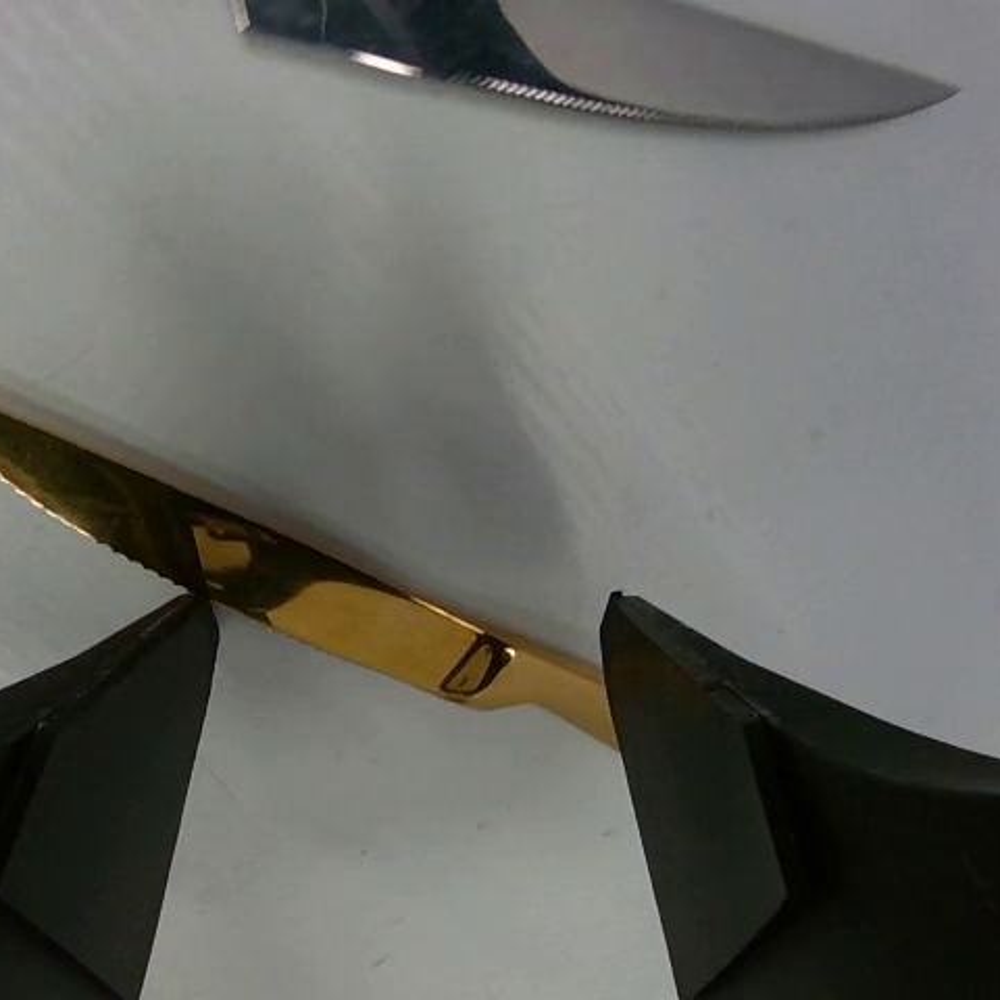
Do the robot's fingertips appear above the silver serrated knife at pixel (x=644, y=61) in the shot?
no
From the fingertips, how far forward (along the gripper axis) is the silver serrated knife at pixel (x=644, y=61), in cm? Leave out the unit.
4.7
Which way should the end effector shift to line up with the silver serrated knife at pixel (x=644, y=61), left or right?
right
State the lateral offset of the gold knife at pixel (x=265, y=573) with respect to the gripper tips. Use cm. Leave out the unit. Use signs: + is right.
-2.5
